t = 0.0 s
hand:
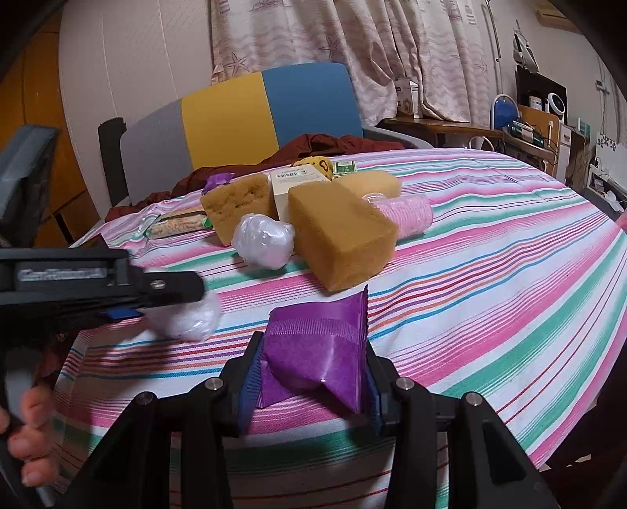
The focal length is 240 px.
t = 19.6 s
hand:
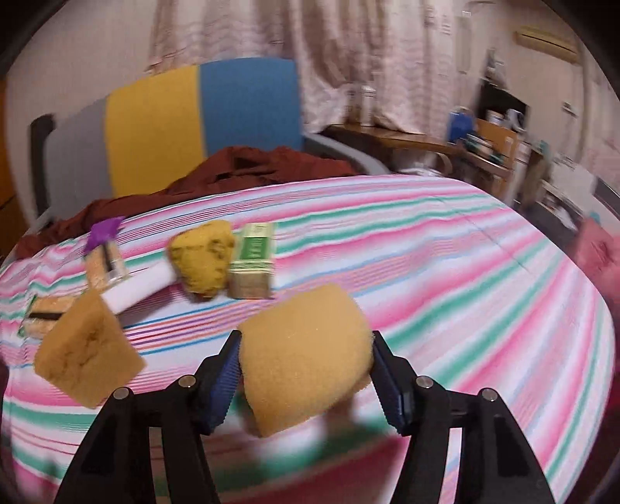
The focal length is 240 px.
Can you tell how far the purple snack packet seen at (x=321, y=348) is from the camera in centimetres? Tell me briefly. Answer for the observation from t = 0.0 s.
I'd estimate 9.4 centimetres.
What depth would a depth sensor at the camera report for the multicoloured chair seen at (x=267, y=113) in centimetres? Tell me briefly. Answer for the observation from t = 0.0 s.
Looks like 82.7 centimetres.
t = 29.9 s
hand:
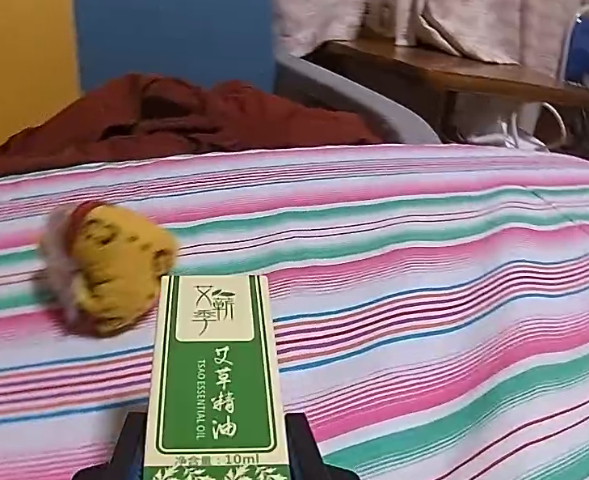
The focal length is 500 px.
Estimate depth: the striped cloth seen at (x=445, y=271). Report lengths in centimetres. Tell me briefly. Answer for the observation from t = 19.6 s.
About 21.1 centimetres from the camera.
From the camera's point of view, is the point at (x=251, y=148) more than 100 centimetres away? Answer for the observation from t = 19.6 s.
no
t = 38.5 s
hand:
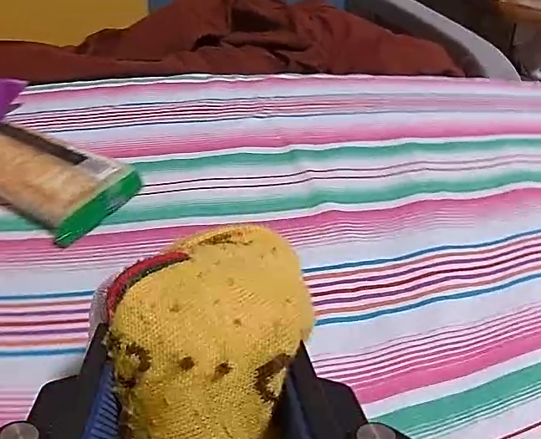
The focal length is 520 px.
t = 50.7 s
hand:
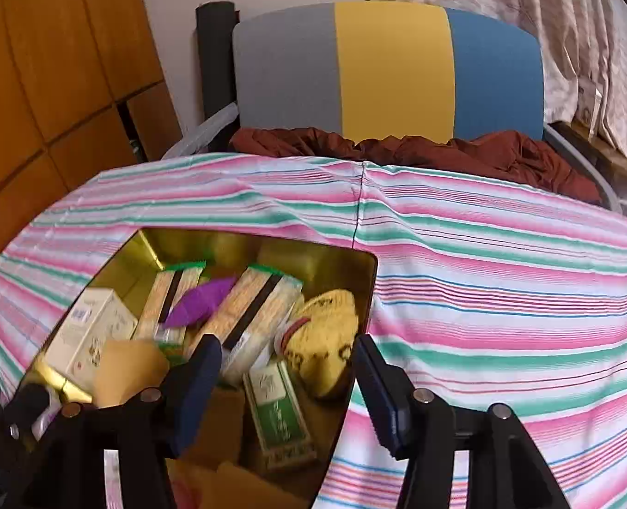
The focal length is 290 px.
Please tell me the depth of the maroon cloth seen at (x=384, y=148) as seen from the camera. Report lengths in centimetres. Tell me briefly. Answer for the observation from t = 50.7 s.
About 44.9 centimetres from the camera.
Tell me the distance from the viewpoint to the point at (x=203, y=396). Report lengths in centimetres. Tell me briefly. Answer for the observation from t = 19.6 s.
The point at (x=203, y=396) sits about 6.8 centimetres away.
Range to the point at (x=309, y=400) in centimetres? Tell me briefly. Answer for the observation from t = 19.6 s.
That's 9.2 centimetres.
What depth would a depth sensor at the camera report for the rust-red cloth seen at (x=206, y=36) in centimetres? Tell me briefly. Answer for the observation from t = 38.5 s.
It's 51.6 centimetres away.
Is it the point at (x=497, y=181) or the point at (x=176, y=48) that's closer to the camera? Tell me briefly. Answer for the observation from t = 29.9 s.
The point at (x=497, y=181) is nearer the lens.
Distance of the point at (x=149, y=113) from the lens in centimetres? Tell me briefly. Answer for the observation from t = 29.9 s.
It's 55.5 centimetres away.
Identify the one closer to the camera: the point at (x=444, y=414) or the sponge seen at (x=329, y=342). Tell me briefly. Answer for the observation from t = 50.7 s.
The nearer one is the point at (x=444, y=414).
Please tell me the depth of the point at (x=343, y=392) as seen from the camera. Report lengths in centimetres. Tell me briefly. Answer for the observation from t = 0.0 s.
Depth: 8.6 centimetres.
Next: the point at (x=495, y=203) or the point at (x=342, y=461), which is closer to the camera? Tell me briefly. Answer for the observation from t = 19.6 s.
It looks like the point at (x=342, y=461) is nearer.
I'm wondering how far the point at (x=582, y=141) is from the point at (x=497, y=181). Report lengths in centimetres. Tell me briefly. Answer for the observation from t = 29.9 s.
That's roughly 131.6 centimetres.
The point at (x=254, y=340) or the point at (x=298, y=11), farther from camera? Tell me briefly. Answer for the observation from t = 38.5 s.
The point at (x=298, y=11) is the farther one.
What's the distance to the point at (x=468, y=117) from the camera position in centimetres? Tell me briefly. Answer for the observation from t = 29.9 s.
It's 99.9 centimetres away.
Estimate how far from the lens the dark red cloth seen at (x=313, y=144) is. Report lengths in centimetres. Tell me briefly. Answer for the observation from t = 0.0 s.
About 61.9 centimetres.
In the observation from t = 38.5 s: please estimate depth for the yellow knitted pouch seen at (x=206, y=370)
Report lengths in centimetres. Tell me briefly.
Somewhere near 9.7 centimetres.
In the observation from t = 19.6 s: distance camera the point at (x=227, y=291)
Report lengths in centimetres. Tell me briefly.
It's roughly 19.3 centimetres from the lens.
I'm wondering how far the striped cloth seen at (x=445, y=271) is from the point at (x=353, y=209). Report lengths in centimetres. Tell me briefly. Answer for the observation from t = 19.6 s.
About 14.8 centimetres.
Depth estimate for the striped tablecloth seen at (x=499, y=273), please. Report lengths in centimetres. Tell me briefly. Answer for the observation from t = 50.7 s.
Its depth is about 26.1 centimetres.
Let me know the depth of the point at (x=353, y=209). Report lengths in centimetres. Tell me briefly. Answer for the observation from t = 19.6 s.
Roughly 30.6 centimetres.
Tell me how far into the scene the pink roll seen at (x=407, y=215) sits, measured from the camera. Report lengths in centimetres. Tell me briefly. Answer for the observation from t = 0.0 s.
18.2 centimetres from the camera.
